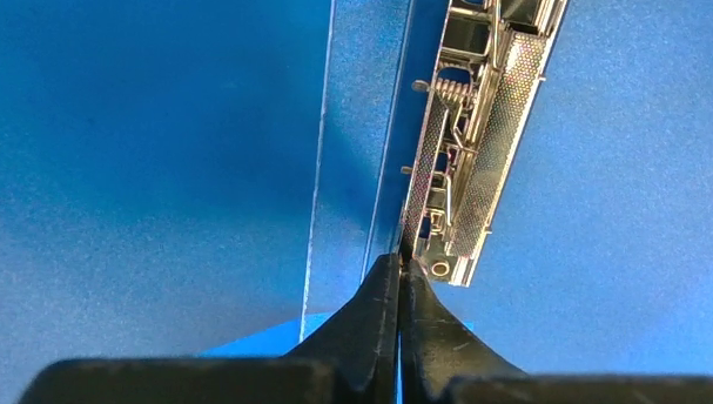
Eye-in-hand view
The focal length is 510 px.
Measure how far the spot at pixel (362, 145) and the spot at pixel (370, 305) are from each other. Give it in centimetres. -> 5.1 cm.
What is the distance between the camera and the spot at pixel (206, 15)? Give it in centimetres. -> 11.7 cm.
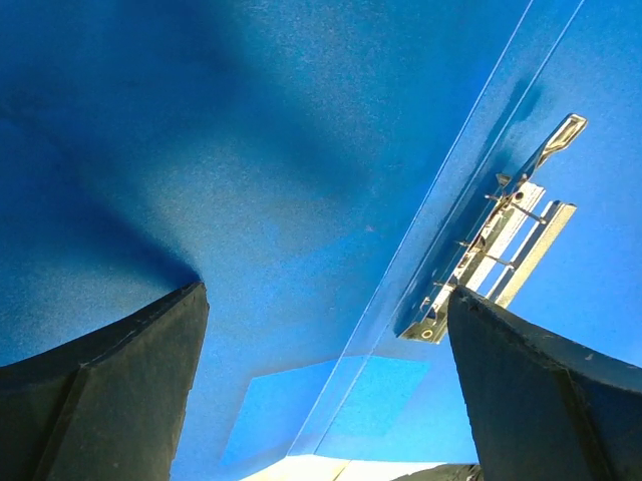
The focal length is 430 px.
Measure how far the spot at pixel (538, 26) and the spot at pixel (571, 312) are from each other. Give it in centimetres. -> 17.1 cm.
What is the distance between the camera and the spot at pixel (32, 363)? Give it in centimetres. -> 8.2 cm.
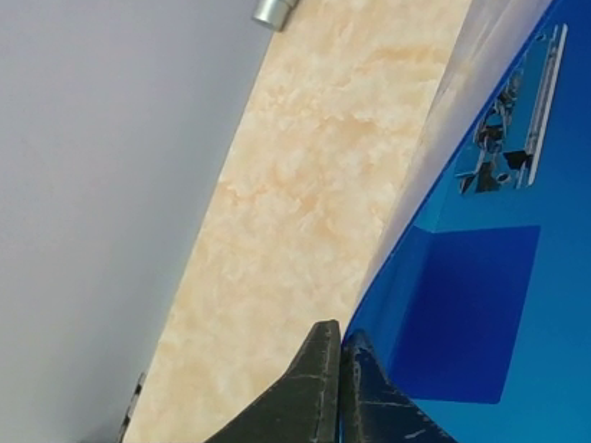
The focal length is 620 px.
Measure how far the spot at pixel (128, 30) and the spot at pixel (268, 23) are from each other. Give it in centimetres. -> 11.1 cm.
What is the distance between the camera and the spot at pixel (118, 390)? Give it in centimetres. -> 57.1 cm.
